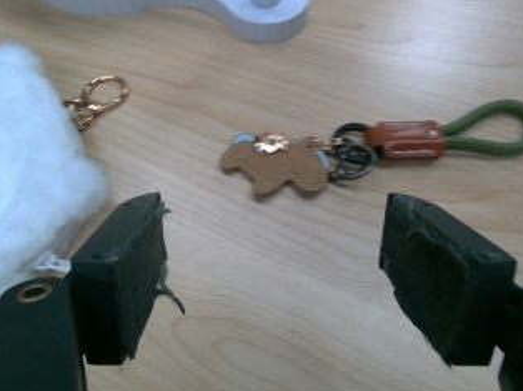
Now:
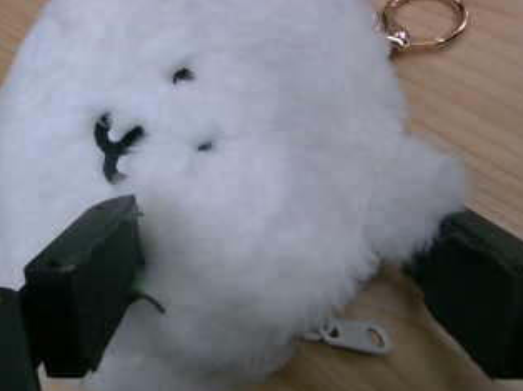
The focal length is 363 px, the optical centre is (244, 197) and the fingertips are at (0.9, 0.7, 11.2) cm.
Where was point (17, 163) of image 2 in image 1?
out of view
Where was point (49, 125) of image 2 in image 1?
out of view
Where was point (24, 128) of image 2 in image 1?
out of view
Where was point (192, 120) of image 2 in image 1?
out of view
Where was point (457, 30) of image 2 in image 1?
[120, 95]
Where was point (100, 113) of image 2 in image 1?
out of view
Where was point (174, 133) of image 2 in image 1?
out of view
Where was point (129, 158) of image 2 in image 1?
out of view
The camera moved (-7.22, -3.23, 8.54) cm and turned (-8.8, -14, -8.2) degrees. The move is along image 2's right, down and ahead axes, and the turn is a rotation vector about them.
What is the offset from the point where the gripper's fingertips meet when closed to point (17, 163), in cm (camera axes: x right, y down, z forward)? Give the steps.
Match in image 1: out of view, so can't triangulate
Depth by eye ≈ 11.2 cm
Right of the camera = (x − centre x) × depth / focal length = (17 − 244) × 11.2 / 363 = -7.0 cm
Down from the camera = (y − centre y) × depth / focal length = (163 − 197) × 11.2 / 363 = -1.0 cm
Offset = (right, down, depth) − fingertips = (-7.0, -1.0, 11.2) − (0.9, 0.7, 11.2) = (-7.9, -1.7, 0.0) cm
Between the fingers? no
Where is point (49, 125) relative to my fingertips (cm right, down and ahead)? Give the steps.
Match in image 1: out of view, so can't triangulate
Depth by eye ≈ 11.7 cm
Right of the camera = (x − centre x) × depth / focal length = (49 − 244) × 11.7 / 363 = -6.3 cm
Down from the camera = (y − centre y) × depth / focal length = (125 − 197) × 11.7 / 363 = -2.3 cm
Offset = (right, down, depth) − fingertips = (-6.3, -2.3, 11.7) − (0.9, 0.7, 11.2) = (-7.2, -3.0, 0.5) cm
Between the fingers? no
